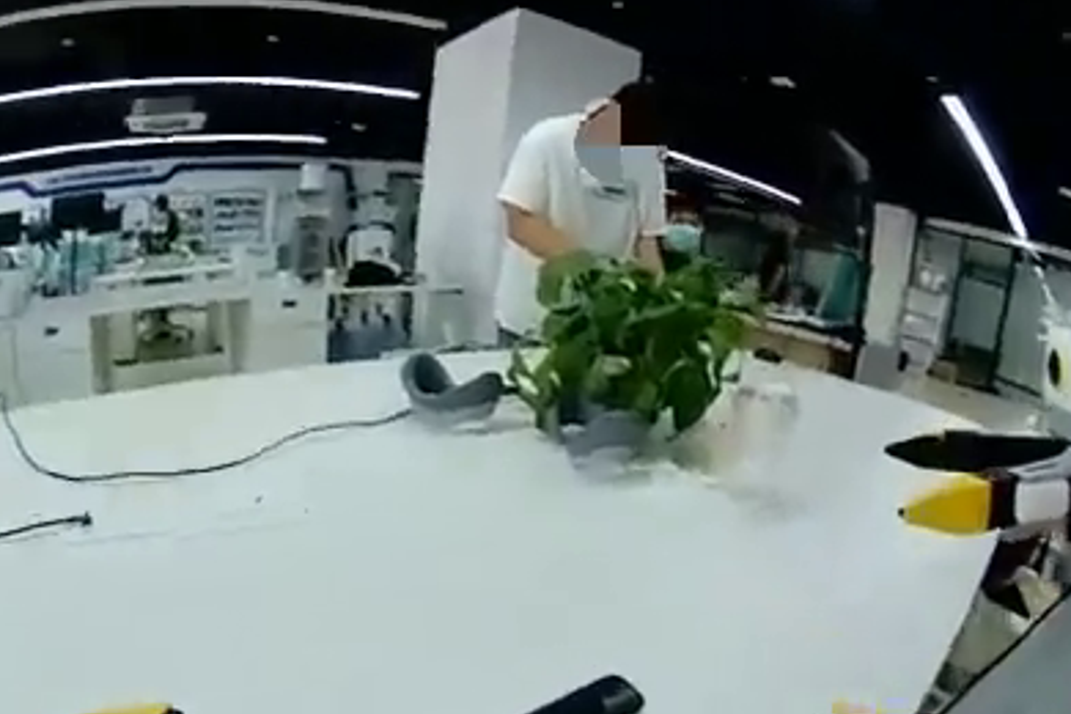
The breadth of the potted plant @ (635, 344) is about 0.29 m.
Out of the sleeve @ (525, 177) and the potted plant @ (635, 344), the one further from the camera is the sleeve.
